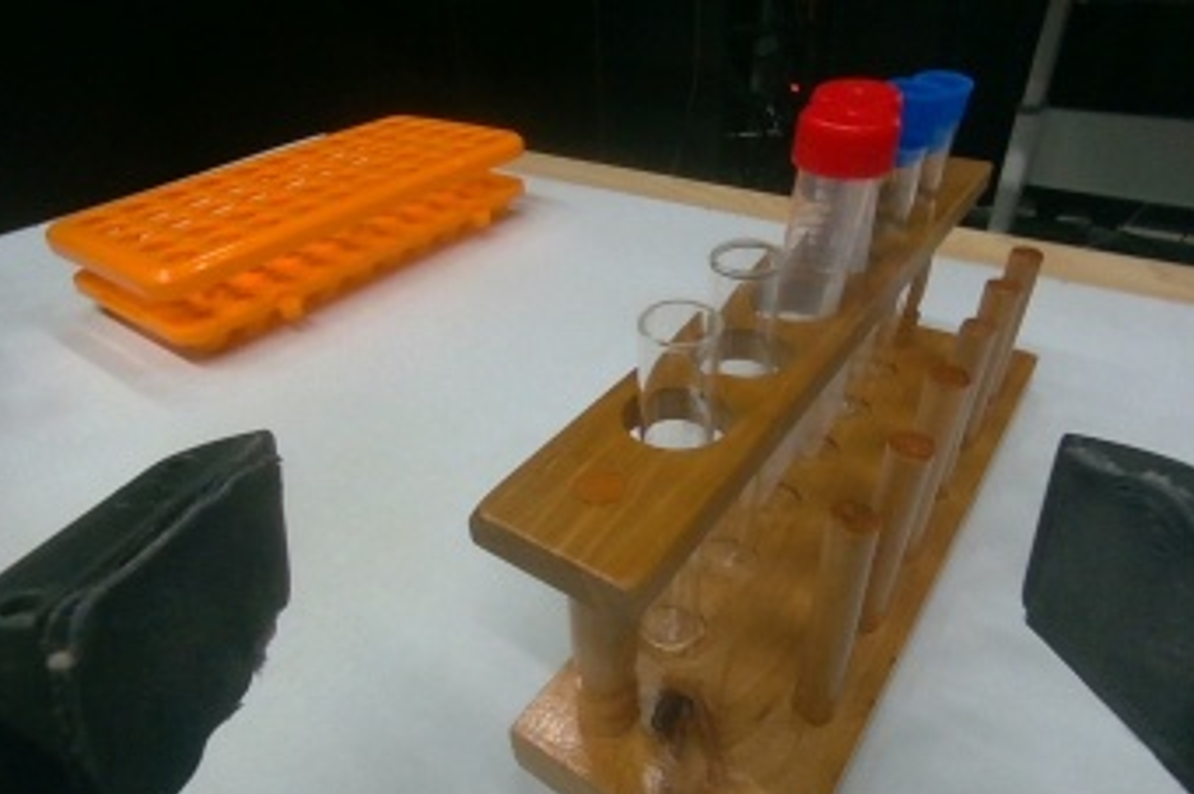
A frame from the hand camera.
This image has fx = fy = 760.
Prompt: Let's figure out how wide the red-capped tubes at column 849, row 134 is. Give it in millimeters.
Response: Something like 18 mm.

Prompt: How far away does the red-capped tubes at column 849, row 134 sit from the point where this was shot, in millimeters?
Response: Maybe 154 mm.

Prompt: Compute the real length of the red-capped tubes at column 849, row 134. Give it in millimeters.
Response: Somewhere around 57 mm.

